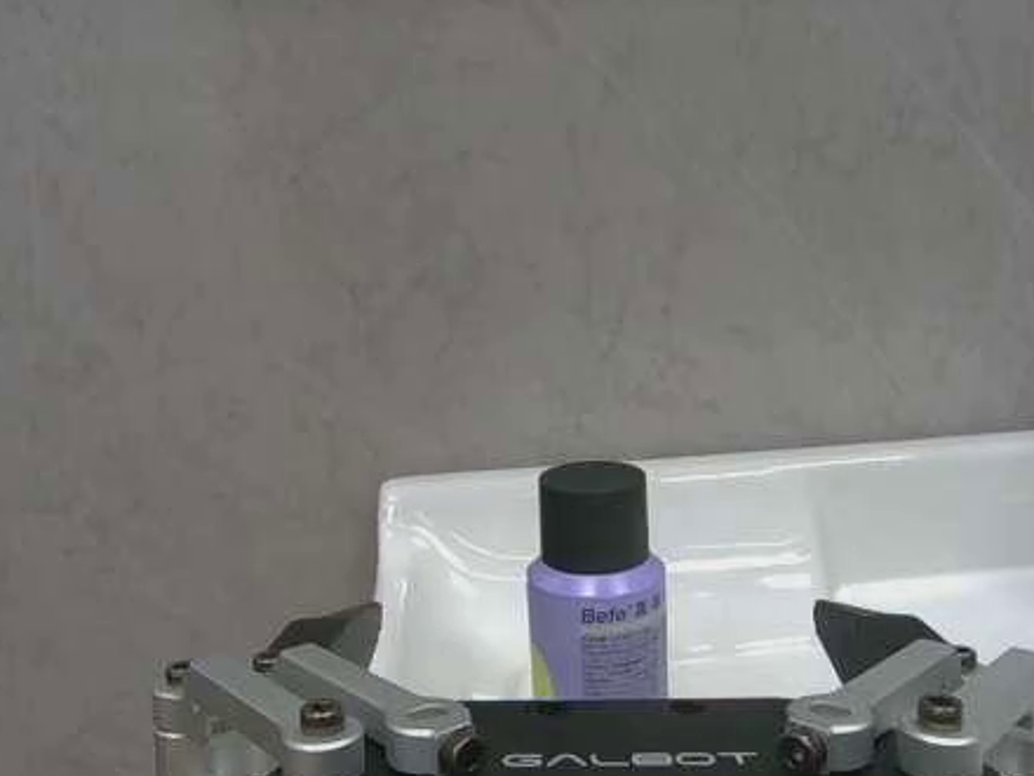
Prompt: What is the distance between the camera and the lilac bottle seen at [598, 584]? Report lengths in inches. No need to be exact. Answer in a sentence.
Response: The z-distance from the camera to the lilac bottle seen at [598, 584] is 11 inches.

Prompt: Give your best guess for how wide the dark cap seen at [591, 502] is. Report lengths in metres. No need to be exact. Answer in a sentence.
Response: For the dark cap seen at [591, 502], the width is 0.03 metres.

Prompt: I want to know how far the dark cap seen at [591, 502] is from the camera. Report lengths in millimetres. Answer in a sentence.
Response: From where the picture was taken, the dark cap seen at [591, 502] is about 279 millimetres away.

